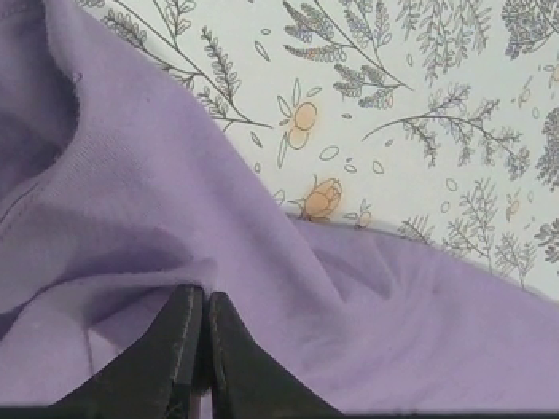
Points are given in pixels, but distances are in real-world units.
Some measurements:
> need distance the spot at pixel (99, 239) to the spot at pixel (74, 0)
2.6 inches
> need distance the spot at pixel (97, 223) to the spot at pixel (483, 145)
8.1 inches
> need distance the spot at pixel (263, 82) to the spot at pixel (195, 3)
1.5 inches
